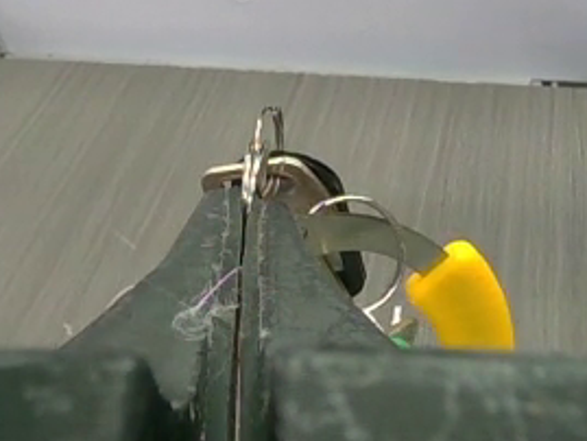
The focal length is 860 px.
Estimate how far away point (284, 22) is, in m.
0.89
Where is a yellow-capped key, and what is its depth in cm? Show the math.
Location: (459, 298)
Edge pixels: (436, 328), (498, 284)
Apparent size = √((498 - 436)² + (328 - 284)²) = 76 px
Physical size ≈ 1.6 cm
Distance from the camera = focal length · physical size / apparent size = 860 · 1.6 / 76 = 18.1 cm
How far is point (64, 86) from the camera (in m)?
0.90
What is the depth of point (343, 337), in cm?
8.4
